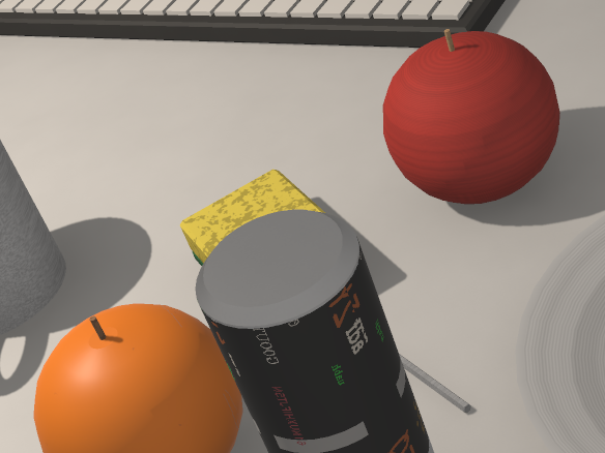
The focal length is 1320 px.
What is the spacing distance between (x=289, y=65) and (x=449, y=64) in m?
0.207

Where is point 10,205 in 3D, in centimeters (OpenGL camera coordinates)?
(-13.9, 1.0, -63.0)

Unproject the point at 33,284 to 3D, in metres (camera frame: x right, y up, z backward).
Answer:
(-0.131, -0.029, -0.647)

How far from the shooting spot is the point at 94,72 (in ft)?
2.741

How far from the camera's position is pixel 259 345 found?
39.3 cm

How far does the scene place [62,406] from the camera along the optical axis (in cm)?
48.8

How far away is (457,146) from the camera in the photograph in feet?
1.867

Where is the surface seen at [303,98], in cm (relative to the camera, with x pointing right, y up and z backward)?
(0.0, 7.1, -73.6)

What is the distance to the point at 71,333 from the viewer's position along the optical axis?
51.2 centimetres

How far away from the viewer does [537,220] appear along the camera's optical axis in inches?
23.34

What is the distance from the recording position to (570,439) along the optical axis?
0.468m

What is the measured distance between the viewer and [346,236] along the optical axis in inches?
15.90

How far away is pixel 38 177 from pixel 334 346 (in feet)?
1.303

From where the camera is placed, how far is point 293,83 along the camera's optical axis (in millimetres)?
752
